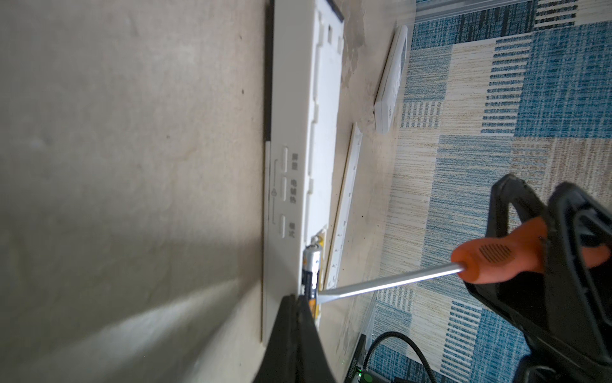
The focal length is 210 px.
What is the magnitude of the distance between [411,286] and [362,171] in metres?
0.522

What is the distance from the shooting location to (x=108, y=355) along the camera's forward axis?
0.053 metres

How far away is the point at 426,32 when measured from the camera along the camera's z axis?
1.890 ft

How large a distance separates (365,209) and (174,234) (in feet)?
0.951

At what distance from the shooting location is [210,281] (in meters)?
0.079

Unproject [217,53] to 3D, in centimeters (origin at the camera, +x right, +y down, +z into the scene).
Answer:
(-2.4, -3.9, 6.8)

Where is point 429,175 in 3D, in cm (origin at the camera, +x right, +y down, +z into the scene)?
(37.4, -2.6, 58.6)

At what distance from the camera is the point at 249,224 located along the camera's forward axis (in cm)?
9.3

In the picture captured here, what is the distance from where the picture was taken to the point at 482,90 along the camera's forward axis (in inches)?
20.63

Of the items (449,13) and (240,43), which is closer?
(240,43)

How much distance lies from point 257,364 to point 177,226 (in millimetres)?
95

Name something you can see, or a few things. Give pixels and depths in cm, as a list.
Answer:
- screwdriver (381, 281): 12.4 cm
- batteries (312, 270): 9.7 cm

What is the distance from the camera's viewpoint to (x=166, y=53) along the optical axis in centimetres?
5.5

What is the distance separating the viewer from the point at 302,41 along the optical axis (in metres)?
0.078

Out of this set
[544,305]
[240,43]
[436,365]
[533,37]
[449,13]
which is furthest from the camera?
[436,365]

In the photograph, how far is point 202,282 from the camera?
0.249ft

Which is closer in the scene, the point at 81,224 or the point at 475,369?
the point at 81,224

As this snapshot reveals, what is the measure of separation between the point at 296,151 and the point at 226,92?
3.2 centimetres
